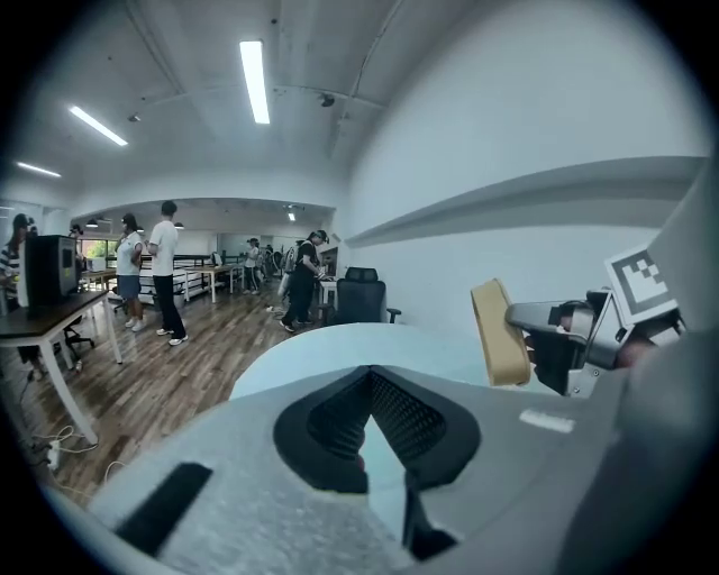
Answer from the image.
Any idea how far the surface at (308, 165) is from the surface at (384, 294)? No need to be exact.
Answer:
approx. 291 cm
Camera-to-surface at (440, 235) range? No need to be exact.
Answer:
approx. 107 cm
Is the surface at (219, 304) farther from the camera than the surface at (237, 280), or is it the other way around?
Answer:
the surface at (237, 280)
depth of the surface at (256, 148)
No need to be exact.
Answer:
approx. 239 cm
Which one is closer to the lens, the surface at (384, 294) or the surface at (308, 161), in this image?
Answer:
the surface at (384, 294)
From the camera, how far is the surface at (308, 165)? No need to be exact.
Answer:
approx. 278 cm
